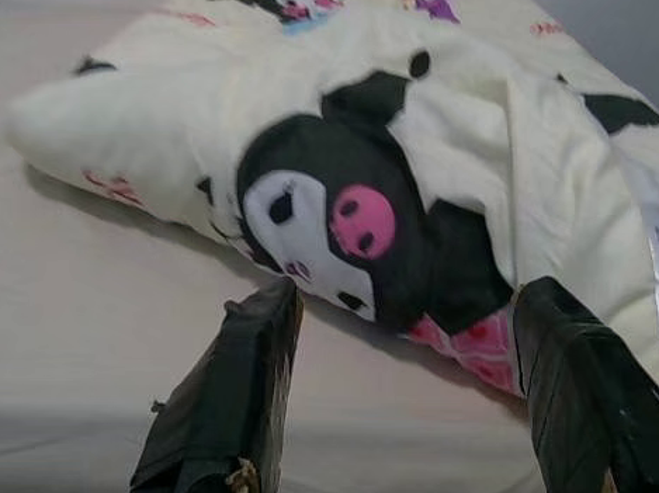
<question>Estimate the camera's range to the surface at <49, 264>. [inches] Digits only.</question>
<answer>16.5</answer>
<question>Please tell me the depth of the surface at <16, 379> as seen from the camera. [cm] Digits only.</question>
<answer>34.5</answer>
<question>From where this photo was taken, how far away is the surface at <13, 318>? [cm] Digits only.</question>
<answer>37.8</answer>
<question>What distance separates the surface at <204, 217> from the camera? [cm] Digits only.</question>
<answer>40.3</answer>
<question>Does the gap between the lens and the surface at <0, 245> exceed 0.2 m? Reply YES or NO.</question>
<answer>YES</answer>
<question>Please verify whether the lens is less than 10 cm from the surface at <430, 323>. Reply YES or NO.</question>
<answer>NO</answer>
